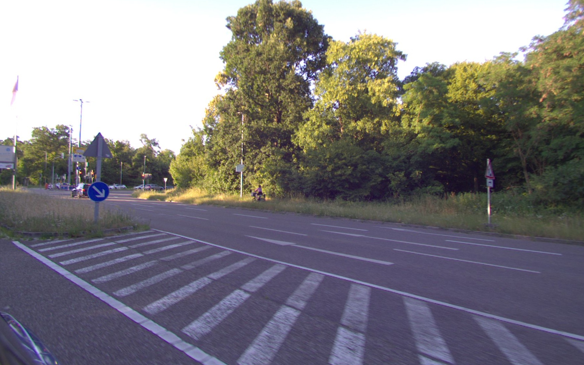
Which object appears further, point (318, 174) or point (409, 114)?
point (409, 114)

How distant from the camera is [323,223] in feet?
52.5

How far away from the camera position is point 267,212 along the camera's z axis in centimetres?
2236

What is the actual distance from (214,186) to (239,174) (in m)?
6.09

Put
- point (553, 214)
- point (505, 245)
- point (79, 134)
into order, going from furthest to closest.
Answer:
point (79, 134) → point (553, 214) → point (505, 245)

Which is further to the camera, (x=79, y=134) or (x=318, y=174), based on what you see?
(x=79, y=134)

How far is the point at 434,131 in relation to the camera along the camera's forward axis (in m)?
25.6

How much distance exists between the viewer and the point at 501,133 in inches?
1205

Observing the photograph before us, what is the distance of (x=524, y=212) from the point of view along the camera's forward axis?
55.3 ft

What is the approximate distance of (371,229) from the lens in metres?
14.2

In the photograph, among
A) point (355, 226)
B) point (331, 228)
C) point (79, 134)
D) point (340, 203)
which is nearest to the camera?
point (331, 228)

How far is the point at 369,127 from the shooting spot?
29.7m

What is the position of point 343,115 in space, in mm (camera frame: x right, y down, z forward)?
(4919, -6152, 31212)

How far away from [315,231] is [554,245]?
7933 mm

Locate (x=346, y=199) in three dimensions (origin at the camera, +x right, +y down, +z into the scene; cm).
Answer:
(434, 135, 2638)

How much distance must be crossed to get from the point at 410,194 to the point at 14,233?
997 inches

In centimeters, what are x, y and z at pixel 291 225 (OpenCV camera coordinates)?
(-1, 184, 1443)

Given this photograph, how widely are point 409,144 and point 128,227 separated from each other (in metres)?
24.9

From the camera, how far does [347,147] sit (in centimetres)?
2785

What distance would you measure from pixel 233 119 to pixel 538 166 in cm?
3036

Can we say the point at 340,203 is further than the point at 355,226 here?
Yes

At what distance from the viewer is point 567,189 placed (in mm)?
16025

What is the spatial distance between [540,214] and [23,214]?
22.0 meters
